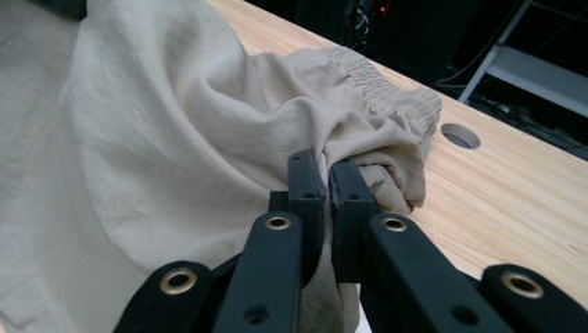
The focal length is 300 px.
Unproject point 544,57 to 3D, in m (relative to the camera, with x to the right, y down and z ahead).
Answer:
(1.310, -0.568, 1.562)

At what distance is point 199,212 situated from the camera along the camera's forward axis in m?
0.12

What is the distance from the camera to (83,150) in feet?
0.39

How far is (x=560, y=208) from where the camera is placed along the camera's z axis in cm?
30.6

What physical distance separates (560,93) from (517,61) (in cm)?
25.3

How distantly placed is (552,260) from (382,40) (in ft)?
6.01

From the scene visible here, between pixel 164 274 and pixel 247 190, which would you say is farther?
pixel 247 190

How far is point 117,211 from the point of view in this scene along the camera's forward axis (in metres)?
0.11

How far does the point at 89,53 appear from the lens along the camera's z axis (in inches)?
5.47

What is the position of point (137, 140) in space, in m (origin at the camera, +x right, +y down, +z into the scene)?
(-0.062, -0.010, 0.120)

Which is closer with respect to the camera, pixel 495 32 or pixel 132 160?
pixel 132 160

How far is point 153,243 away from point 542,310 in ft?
0.35

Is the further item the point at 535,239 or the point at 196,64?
the point at 535,239

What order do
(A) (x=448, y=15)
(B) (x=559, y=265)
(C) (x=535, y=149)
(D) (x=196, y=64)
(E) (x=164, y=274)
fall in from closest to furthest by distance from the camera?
1. (E) (x=164, y=274)
2. (D) (x=196, y=64)
3. (B) (x=559, y=265)
4. (C) (x=535, y=149)
5. (A) (x=448, y=15)

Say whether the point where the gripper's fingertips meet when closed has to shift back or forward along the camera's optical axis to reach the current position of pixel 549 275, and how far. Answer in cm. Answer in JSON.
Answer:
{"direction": "forward", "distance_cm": 13.4}

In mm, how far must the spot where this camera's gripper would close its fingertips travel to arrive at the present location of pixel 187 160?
50

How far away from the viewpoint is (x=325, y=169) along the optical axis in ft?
0.33

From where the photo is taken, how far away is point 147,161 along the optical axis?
0.388ft

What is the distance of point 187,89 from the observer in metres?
0.13

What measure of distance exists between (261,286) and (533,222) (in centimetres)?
33.4

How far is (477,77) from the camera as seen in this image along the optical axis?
62.23 inches

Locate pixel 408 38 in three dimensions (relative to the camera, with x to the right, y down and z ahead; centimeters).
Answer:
(65.1, -72.5, 169.8)

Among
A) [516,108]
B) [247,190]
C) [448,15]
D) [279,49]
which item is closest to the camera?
[247,190]

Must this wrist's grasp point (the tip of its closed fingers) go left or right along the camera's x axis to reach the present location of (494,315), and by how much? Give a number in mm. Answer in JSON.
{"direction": "right", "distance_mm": 22}

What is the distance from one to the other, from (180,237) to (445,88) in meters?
2.03

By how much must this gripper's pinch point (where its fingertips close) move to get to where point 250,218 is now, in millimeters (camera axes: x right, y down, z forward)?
(-25, 13, 3)
